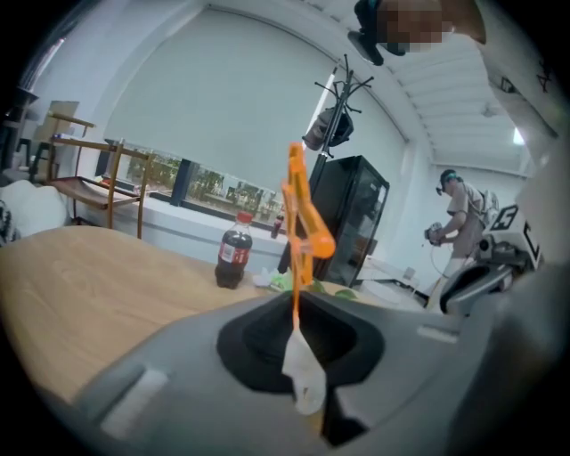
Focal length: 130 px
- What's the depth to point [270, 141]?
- 0.99 meters
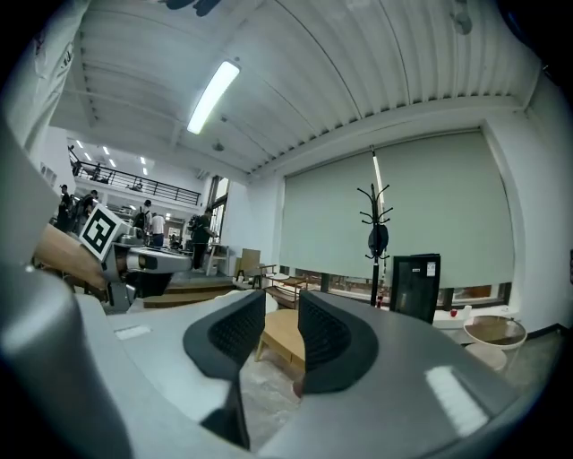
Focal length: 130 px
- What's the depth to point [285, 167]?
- 2.60 meters
